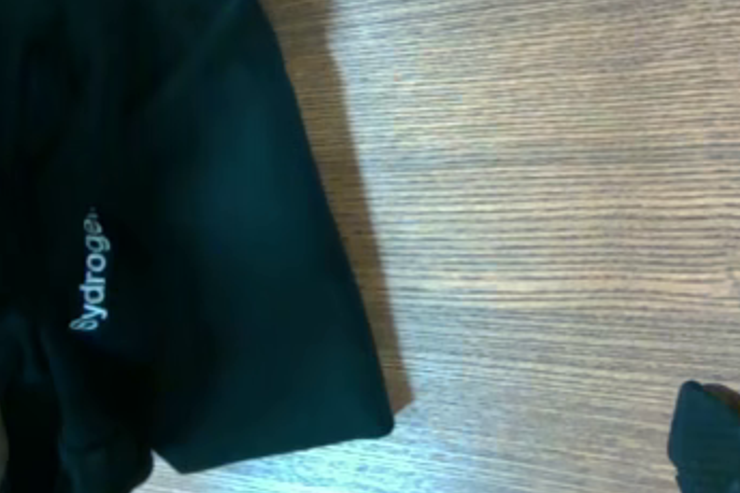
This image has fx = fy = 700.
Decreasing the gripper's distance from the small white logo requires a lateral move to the left.
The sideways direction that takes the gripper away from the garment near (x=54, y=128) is right.
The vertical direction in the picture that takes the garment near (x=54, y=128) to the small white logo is down.
